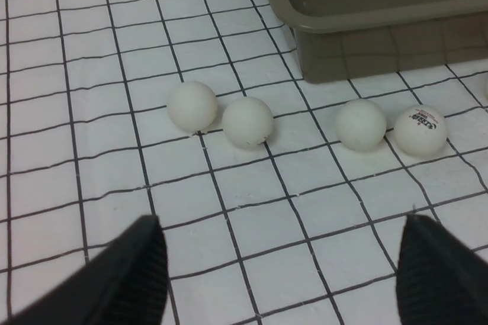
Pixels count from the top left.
Input: What does the plain ball at (360, 118) measure across? Use cm.
Output: 3.9 centimeters or so.
Input: Depth of the plain ball at (360, 118) from the viewer? Use cm.
Output: Looks like 41.0 centimeters.
